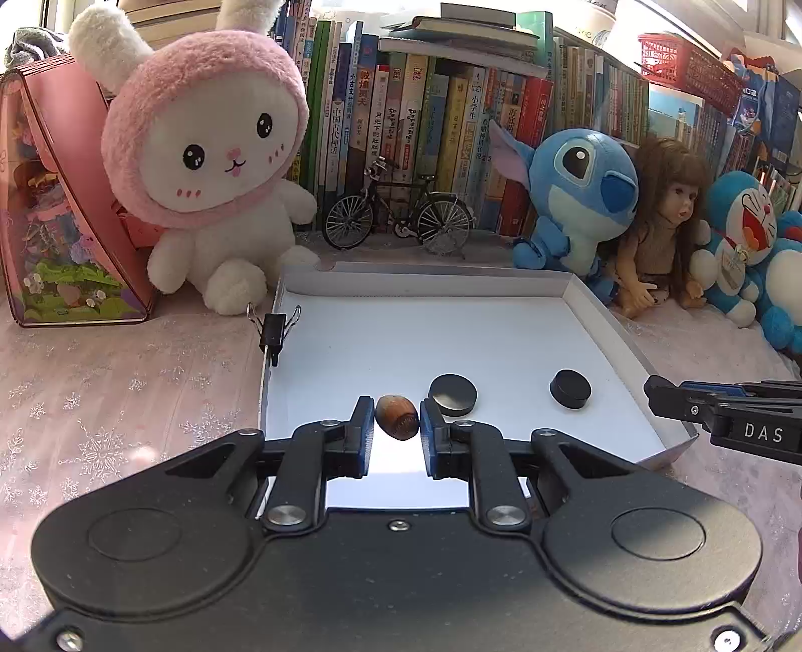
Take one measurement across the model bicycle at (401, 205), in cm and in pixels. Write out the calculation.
Actual size ≈ 15.1 cm
Edge pixels: (336, 202), (467, 208)
Size in pixels = √((467 − 336)² + (208 − 202)²) = 131 px
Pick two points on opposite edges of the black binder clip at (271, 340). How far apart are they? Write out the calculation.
Actual size ≈ 3.6 cm
Edge pixels: (271, 365), (273, 313)
Size in pixels = √((273 − 271)² + (365 − 313)²) = 52 px
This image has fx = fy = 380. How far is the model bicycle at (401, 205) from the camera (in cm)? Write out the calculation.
Distance from the camera = focal length × actual size / size in pixels = 380 × 15.1 / 131 = 43.8 cm
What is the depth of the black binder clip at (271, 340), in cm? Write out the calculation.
Distance from the camera = focal length × actual size / size in pixels = 380 × 3.6 / 52 = 26.3 cm
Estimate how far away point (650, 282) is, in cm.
43.1
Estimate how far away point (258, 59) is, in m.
0.195
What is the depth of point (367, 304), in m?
0.335
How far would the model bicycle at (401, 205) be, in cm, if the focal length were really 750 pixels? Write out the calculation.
Distance from the camera = focal length × actual size / size in pixels = 750 × 15.1 / 131 = 86.5 cm
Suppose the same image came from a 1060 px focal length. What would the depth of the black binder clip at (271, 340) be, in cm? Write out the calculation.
Distance from the camera = focal length × actual size / size in pixels = 1060 × 3.6 / 52 = 73.4 cm
